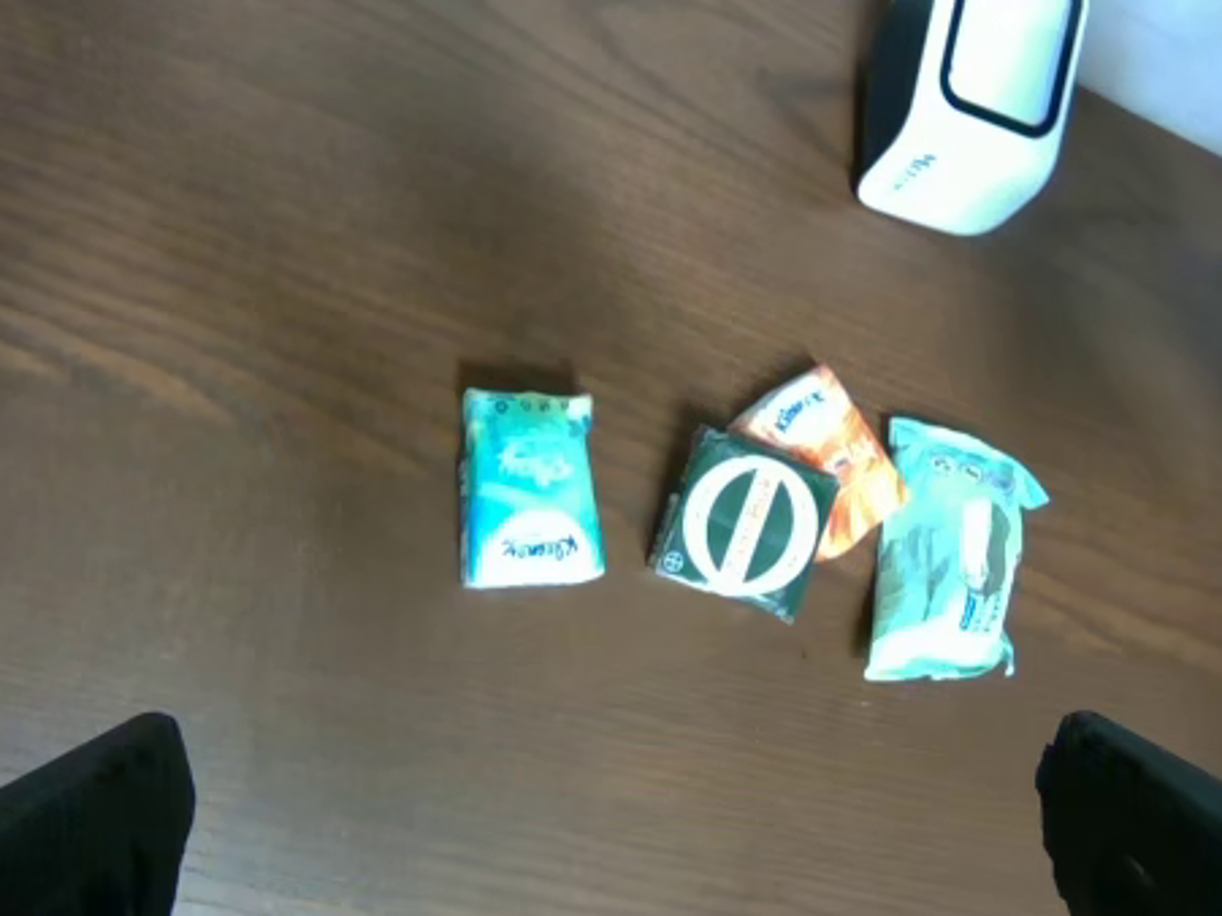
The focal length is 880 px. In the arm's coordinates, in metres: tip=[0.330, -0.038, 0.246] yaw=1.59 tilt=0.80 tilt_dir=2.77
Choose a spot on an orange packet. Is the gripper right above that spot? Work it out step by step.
Orange packet: at (803, 421)
Going straight down, the gripper lands at: (351, 714)
Error right in the image ≈ 0.179 m
Error up in the image ≈ 0.126 m
Image right, in the arm's axes = (cos(yaw), sin(yaw)) = (cos(1.59), sin(1.59)) = (-0.019, 1.000)
Image up, in the arm's axes = (-sin(yaw), cos(yaw)) = (-1.000, -0.019)
Move = error right · image right + error up · image up = 0.179 · (-0.019, 1.000) + 0.126 · (-1.000, -0.019) = (-0.129, 0.177) m
Goal = tip + move = (0.330, -0.038) + (-0.129, 0.177) = (0.201, 0.139) m
Distance to move = √((-0.129)² + 0.177²) = 0.219 m
Lined up (within 0.02 m)? 0.219 ≥ 0.02, so no
